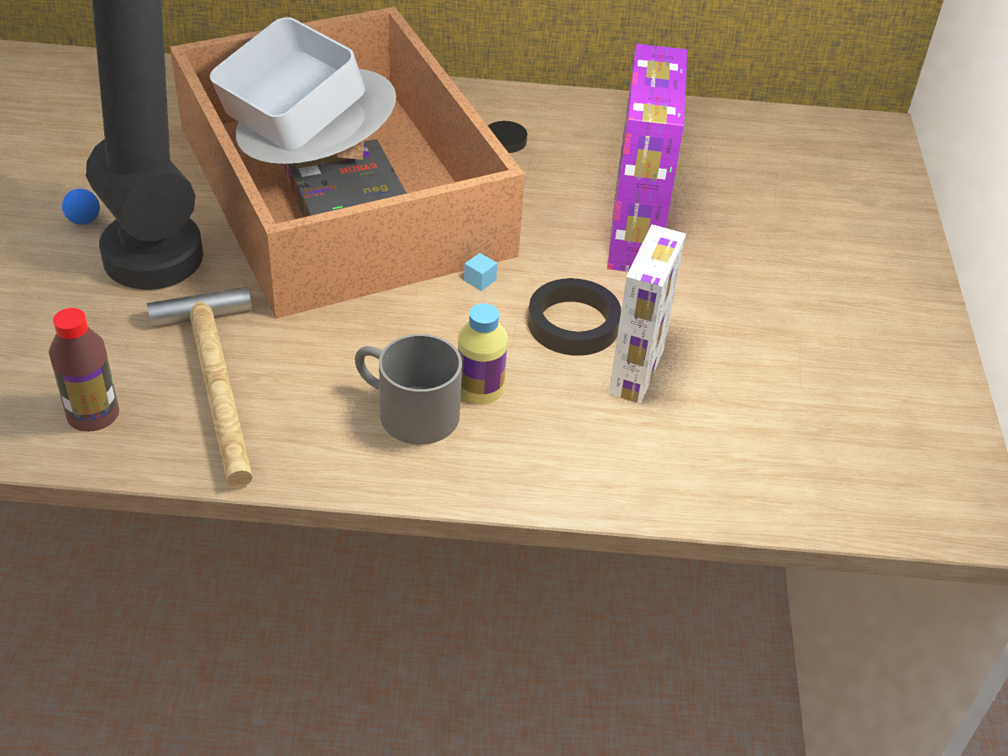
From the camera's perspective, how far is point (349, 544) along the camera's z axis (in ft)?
7.68

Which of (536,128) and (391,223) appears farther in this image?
(536,128)

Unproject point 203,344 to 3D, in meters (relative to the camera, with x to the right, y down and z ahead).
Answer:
(-0.319, -0.035, 1.362)

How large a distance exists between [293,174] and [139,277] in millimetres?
243

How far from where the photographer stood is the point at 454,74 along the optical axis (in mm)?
1858

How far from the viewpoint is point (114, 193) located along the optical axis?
1.37 meters

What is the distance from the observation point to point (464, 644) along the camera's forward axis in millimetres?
2203

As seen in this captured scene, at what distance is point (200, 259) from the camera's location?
4.863 feet

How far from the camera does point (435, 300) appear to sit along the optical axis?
4.818 feet

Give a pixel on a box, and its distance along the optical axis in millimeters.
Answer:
(646, 312), 1280 millimeters

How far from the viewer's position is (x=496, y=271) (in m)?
1.49

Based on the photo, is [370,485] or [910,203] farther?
[910,203]

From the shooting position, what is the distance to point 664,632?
2.24 meters

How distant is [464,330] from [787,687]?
1161mm

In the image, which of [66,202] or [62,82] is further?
[62,82]

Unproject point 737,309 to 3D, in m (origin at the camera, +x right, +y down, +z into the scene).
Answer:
(0.269, -0.079, 1.484)

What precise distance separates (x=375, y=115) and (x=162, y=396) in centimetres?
44.1

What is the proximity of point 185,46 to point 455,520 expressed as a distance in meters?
0.74
